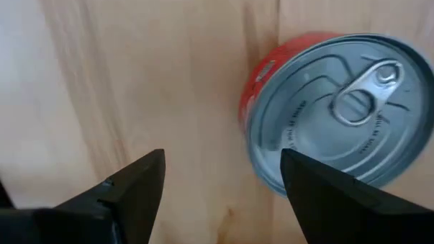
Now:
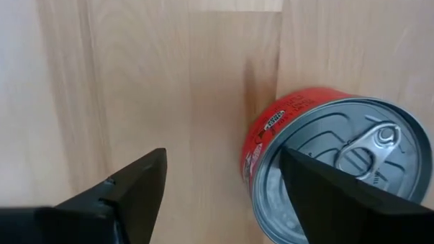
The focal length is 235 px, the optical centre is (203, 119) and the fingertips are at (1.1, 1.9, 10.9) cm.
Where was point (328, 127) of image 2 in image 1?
[321, 71]
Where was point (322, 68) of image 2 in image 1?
[327, 7]
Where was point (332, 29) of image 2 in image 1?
out of view
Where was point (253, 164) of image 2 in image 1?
[247, 118]
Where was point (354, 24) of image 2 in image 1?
out of view
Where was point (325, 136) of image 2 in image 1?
[319, 81]
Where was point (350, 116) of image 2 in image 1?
[344, 57]
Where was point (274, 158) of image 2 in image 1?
[266, 109]
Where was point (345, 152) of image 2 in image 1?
[342, 97]
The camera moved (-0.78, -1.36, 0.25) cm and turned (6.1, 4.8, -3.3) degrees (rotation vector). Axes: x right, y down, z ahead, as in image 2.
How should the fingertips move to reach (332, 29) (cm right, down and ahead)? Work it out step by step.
Same point in image 1: out of view, so can't triangulate
Depth ≈ 11.9 cm
Right of the camera = (x - centre x) × depth / focal length = (332 - 203) × 11.9 / 235 = 6.5 cm
Down from the camera = (y - centre y) × depth / focal length = (29 - 119) × 11.9 / 235 = -4.6 cm
Offset = (right, down, depth) - fingertips = (6.5, -4.6, 11.9) - (1.1, 1.9, 10.9) = (5.4, -6.5, 1.0) cm
Between the fingers? no
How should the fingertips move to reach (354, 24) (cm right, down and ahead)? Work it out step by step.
Same point in image 1: out of view, so can't triangulate
Depth ≈ 11.8 cm
Right of the camera = (x - centre x) × depth / focal length = (354 - 203) × 11.8 / 235 = 7.6 cm
Down from the camera = (y - centre y) × depth / focal length = (24 - 119) × 11.8 / 235 = -4.8 cm
Offset = (right, down, depth) - fingertips = (7.6, -4.8, 11.8) - (1.1, 1.9, 10.9) = (6.5, -6.7, 0.9) cm
Between the fingers? no
